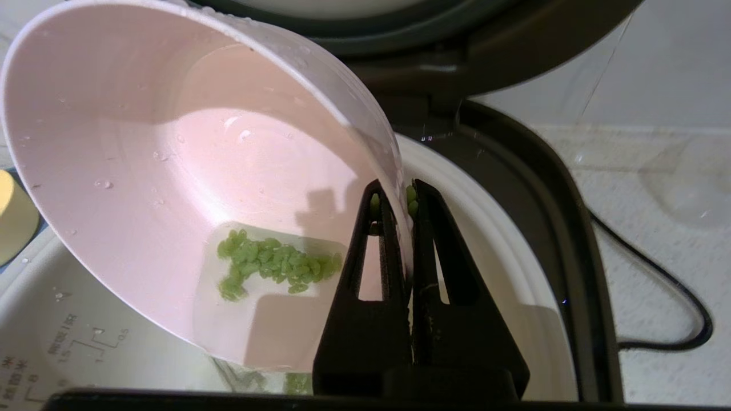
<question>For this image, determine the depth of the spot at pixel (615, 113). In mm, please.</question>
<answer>327 mm</answer>
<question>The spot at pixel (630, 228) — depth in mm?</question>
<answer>338 mm</answer>
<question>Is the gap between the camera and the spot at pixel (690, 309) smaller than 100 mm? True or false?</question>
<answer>false</answer>
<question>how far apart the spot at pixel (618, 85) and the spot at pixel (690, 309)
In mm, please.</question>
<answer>193 mm</answer>
